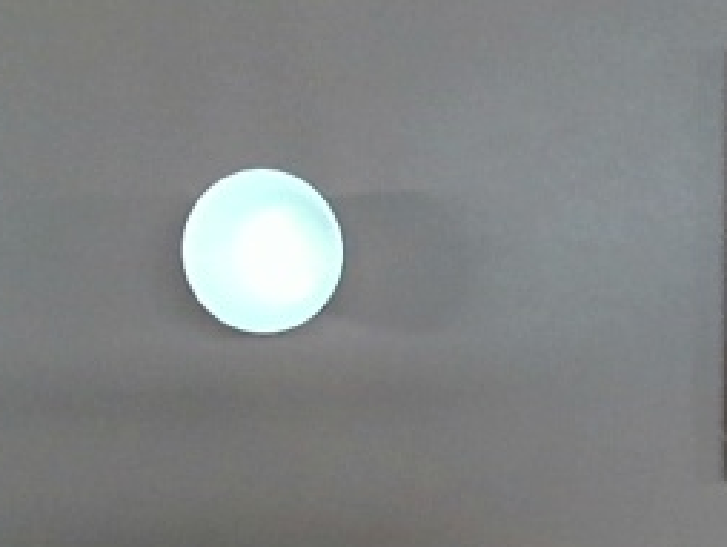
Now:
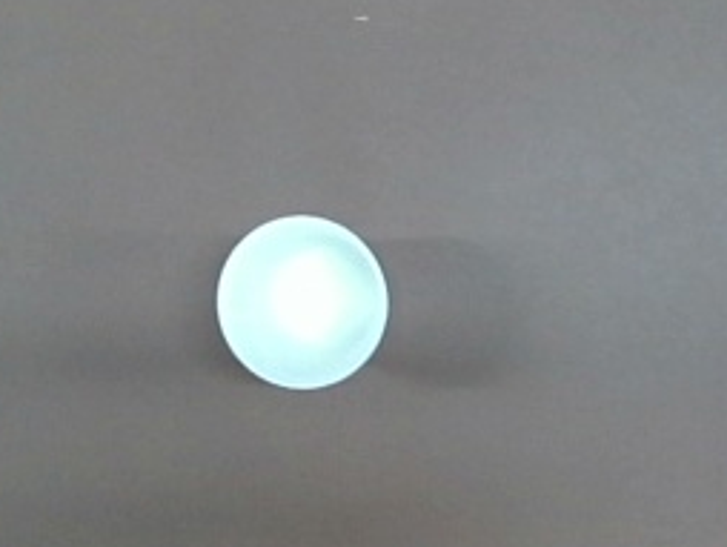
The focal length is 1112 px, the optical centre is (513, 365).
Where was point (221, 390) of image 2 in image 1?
[193, 345]
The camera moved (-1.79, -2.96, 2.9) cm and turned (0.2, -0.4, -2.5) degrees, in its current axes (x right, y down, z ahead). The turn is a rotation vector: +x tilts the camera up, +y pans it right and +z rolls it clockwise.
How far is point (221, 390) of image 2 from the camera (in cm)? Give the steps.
In image 1: (193, 345)
Lens distortion: small
With the camera's turn undone = (193, 345) rotated by (-0.2, 0.4, 2.5) degrees = (203, 335)
Parallax in y = 335 - 390 = -55 px
Pixels from centre = 335 - 365 = -30 px
Depth = (focal length * move down - pixels from centre * move ahead) / parallax = (1112 * (-2.96) - (-30) * 2.9) / (-55) = (-3291.52 - (-87)) / (-55) = -3204.52 / (-55) = 58.3 cm
